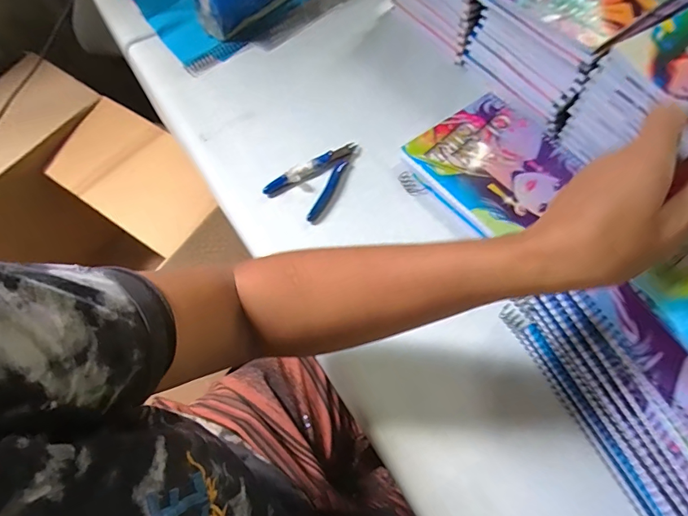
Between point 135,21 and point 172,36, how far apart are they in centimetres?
6.2

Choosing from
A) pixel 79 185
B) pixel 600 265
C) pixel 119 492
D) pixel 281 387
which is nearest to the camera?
pixel 119 492

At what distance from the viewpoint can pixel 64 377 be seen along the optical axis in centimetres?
19.4

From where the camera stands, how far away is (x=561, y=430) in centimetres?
35.9

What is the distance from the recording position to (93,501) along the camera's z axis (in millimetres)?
189

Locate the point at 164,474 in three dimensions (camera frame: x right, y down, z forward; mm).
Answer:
(-98, 119, 234)

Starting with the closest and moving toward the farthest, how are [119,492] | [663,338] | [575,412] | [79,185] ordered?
[119,492] → [663,338] → [575,412] → [79,185]

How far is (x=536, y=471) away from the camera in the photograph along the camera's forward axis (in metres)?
0.346

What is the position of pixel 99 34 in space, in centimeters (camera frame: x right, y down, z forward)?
(-42.7, -38.9, 74.2)

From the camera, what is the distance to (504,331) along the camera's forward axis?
0.408m

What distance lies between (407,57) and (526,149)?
0.222 meters

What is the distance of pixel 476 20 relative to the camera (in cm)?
52.8

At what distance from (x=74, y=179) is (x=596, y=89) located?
0.764 meters

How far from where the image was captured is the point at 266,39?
0.633 metres

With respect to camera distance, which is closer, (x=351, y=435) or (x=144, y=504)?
(x=144, y=504)

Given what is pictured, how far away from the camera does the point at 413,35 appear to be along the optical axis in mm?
606

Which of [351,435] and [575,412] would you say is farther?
[351,435]

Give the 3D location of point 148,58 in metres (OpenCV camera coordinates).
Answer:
(-0.279, -0.283, 0.605)

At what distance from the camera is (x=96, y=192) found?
0.701 m

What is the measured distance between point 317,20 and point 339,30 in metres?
0.046

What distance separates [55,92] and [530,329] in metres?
0.828

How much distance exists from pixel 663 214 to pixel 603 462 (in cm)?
22.2

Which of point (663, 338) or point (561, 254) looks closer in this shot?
point (561, 254)
